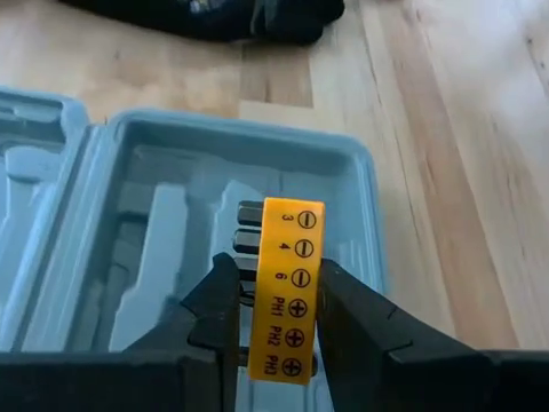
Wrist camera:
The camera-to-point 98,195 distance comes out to 0.15 meters.
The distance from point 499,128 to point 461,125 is 0.03 meters.
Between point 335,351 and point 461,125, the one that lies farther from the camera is point 461,125.
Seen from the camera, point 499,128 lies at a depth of 0.25 meters.
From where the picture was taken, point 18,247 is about 0.14 meters away.
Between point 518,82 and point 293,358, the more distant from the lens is point 518,82.
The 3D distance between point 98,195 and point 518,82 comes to 0.29 meters.
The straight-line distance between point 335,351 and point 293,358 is 0.02 meters.
